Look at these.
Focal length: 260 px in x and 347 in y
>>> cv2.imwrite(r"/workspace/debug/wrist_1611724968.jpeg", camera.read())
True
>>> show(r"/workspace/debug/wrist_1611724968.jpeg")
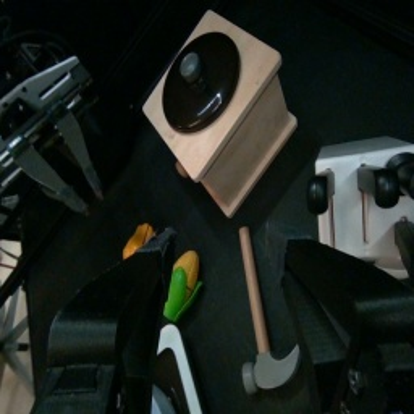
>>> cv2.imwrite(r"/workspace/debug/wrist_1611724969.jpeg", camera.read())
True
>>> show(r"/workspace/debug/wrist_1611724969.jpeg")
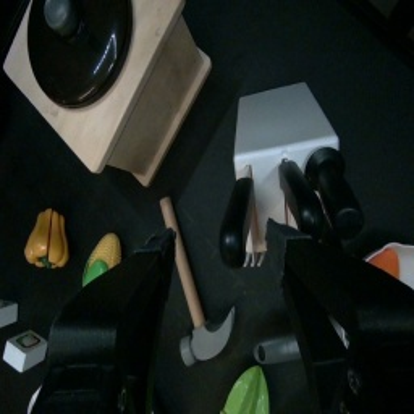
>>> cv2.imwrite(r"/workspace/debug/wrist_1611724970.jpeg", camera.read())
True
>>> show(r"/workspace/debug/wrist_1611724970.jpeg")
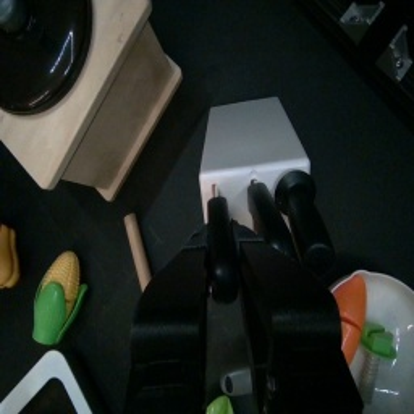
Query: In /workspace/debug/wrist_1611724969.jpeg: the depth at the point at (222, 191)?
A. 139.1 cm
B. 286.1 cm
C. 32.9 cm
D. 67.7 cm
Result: C
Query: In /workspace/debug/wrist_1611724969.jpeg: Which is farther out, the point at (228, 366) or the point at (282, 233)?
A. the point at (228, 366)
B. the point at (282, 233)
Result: A
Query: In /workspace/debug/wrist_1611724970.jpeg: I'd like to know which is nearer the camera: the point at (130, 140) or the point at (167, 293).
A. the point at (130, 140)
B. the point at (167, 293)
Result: B
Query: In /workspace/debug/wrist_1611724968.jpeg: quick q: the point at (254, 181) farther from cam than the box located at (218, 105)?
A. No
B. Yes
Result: B
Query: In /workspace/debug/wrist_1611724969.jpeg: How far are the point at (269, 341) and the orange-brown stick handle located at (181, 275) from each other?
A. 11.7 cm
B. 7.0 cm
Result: A
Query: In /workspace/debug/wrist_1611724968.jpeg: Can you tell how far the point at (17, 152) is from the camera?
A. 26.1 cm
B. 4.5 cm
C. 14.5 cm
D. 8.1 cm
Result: A
